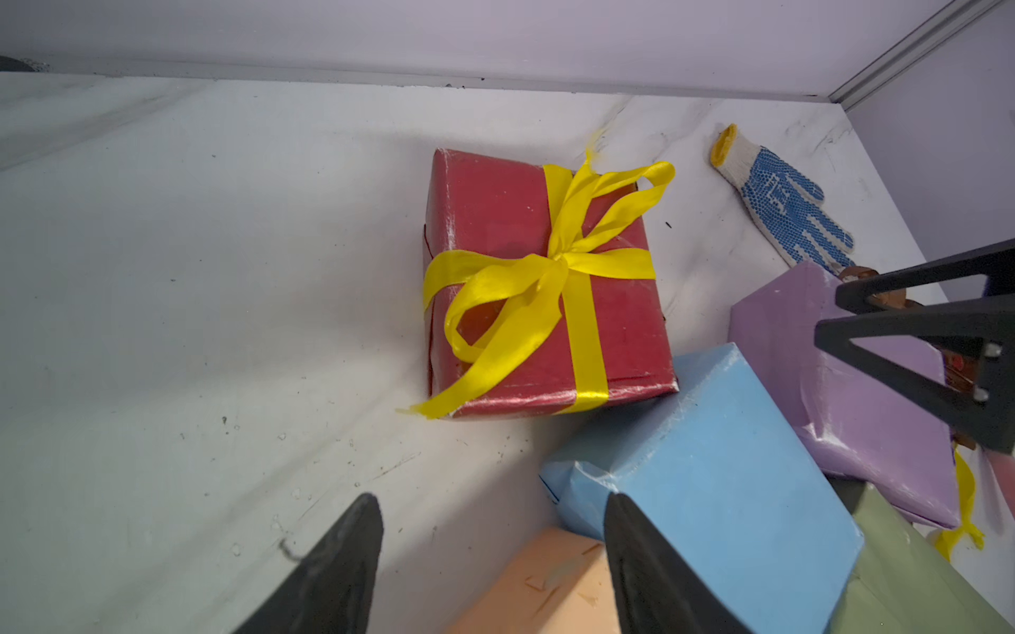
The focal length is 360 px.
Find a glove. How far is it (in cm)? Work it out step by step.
Pixel: (779, 203)
Opposite edges: (726, 129), (841, 273)
Span in pixels = sqrt((841 - 726)^2 + (273 - 129)^2) = 184 px
True span: about 20.6 cm
Depth = focal length * true span / span in pixels = 360 * 20.6 / 184 = 40.3 cm
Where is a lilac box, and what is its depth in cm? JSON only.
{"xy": [768, 329], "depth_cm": 28.9}
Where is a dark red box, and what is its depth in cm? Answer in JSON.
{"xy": [488, 214], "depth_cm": 19.3}
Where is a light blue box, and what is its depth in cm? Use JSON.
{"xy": [702, 472], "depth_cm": 18.7}
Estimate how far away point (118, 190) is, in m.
0.210
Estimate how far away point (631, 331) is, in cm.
20.3
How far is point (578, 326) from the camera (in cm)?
19.3
